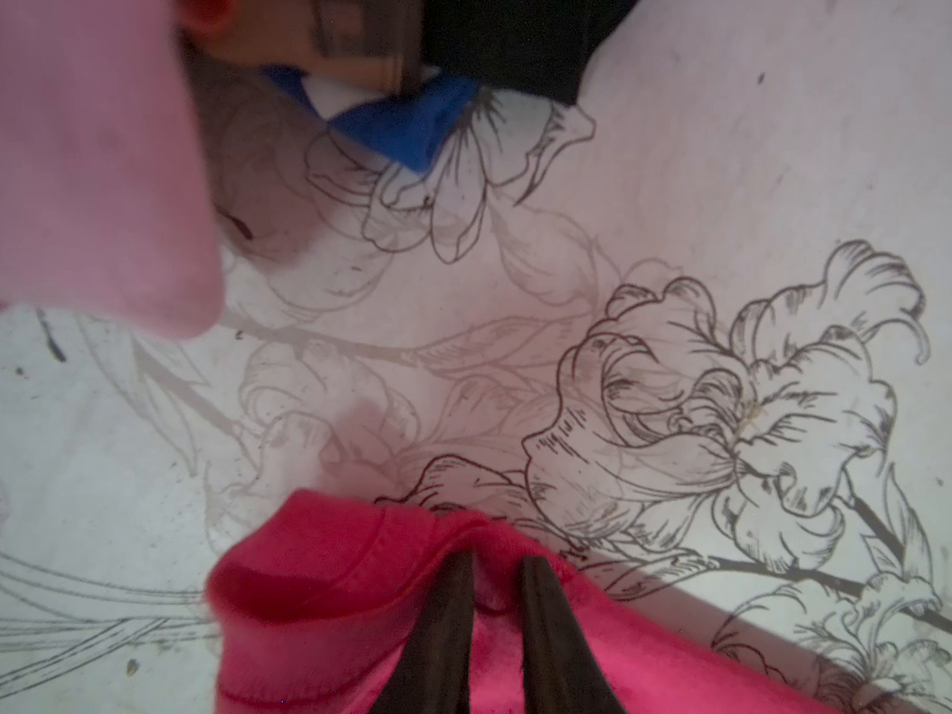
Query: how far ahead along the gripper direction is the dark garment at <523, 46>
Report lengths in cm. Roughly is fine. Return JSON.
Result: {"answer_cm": 2}
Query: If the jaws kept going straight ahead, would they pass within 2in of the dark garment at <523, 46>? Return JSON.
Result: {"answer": false}
